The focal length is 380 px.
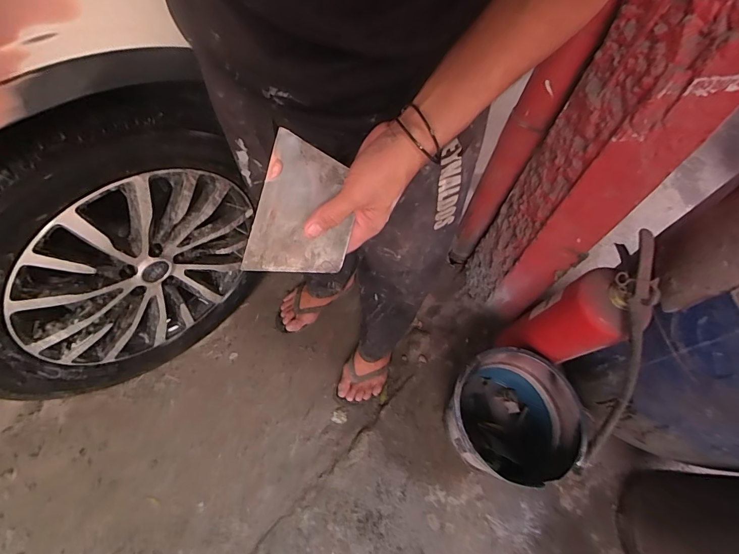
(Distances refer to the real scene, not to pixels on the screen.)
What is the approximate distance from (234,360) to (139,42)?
2.473 ft

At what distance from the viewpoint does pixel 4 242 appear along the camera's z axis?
52.0 cm

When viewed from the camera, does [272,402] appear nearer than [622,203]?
No

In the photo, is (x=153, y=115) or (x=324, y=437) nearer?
(x=153, y=115)

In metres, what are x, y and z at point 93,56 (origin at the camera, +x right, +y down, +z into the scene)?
(-0.311, -0.249, 0.429)

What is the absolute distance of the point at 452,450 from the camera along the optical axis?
83.1 cm

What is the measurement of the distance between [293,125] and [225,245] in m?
0.531

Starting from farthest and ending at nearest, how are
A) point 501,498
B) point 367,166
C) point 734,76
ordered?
1. point 501,498
2. point 734,76
3. point 367,166

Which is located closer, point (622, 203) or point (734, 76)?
point (734, 76)

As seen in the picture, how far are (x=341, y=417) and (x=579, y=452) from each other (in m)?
0.503

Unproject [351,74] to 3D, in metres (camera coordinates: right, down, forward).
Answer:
(-0.016, -0.182, 0.344)

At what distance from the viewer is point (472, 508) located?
2.551ft

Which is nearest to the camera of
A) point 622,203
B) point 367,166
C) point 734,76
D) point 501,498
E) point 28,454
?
point 367,166

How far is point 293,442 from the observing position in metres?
0.890

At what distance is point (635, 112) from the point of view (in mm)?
485

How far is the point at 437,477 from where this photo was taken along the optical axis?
0.815 meters

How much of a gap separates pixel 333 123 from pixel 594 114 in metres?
0.403

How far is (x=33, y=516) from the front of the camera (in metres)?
0.799

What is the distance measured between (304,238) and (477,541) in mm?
718

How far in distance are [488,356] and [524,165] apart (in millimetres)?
408

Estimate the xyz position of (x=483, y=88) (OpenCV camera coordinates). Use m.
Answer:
(0.096, -0.158, 0.319)

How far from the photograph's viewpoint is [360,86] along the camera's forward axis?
1.162ft

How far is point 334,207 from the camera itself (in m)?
0.355
